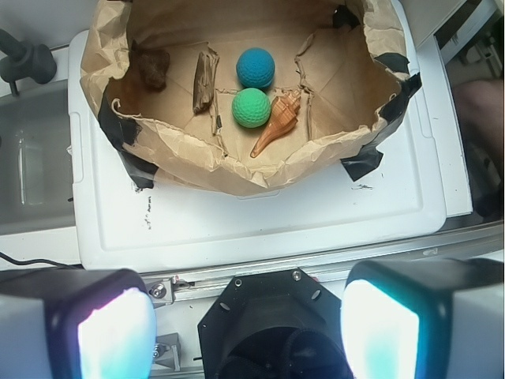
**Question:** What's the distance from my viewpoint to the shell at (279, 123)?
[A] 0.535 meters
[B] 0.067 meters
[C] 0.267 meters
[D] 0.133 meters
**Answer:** [C]

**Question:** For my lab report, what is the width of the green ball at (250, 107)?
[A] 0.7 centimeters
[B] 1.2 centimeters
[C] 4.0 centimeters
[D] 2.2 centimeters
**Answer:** [C]

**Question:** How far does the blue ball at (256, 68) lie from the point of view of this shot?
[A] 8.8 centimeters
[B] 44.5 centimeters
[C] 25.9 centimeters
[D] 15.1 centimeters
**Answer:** [C]

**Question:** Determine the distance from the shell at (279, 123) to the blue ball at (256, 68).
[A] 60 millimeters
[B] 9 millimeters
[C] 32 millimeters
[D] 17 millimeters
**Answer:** [A]

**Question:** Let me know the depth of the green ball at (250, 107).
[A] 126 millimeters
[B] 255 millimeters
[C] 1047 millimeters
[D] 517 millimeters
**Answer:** [B]

